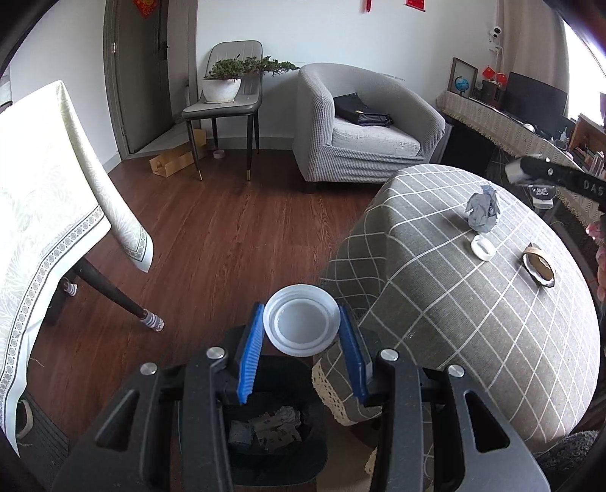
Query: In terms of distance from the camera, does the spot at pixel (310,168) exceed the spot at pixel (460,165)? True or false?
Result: false
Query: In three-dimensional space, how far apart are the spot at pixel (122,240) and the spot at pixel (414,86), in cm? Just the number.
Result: 178.1
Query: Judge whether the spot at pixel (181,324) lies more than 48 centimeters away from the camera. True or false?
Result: true
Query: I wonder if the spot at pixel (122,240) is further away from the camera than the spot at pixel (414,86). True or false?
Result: false
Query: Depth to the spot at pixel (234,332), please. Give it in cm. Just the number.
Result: 9.1
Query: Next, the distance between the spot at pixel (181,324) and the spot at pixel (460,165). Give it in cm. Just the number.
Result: 184.8
